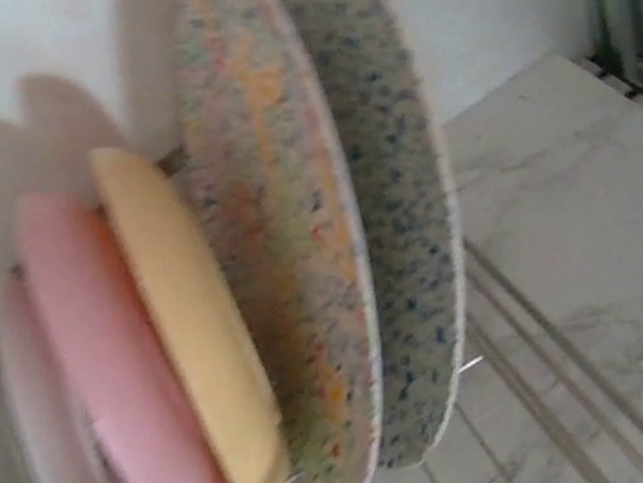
Q: The speckled at <396, 207> is how far from the camera? In metres, please.
A: ~0.237 metres
Q: For the spot at <433, 480> and the spot at <453, 126>, which is farther from the camera?
A: the spot at <453, 126>
Q: Given the spot at <49, 155> and the spot at <120, 169>, return the one closer to the camera.
A: the spot at <120, 169>
Q: Find the depth of the spot at <200, 449>. In metres, please.
A: ~0.285 metres
Q: Compute the depth of the spot at <491, 440> in camera coordinates. In metres, please.
A: ~0.371 metres
Q: Estimate depth: the spot at <571, 331>. In metres, please.
A: ~0.391 metres
